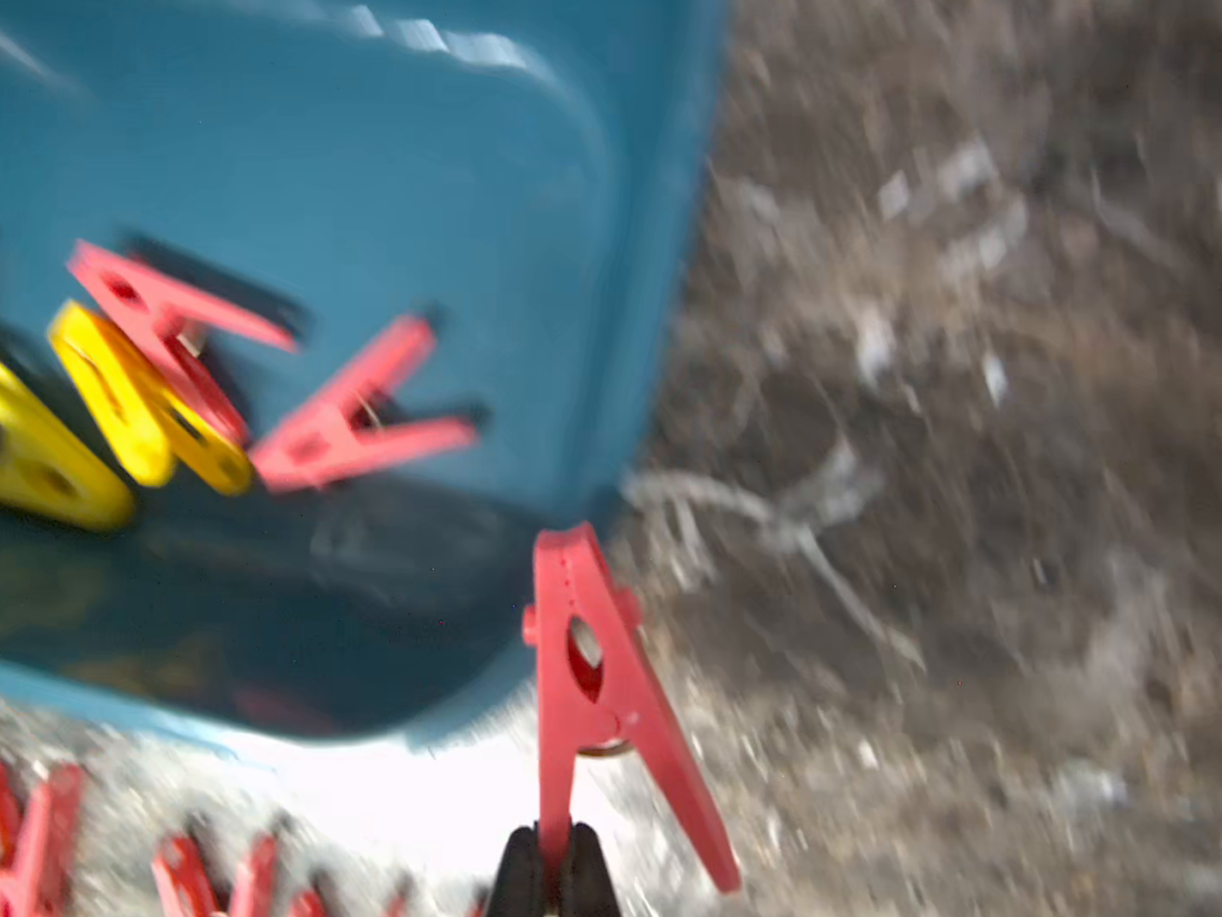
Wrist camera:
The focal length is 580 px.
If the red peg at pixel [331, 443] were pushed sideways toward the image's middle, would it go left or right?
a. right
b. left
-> a
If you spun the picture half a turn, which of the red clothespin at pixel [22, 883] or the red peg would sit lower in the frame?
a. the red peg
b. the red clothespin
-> a
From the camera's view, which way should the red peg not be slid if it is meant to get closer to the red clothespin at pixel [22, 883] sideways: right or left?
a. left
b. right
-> b
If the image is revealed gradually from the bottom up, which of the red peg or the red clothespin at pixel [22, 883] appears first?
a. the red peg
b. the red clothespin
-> b
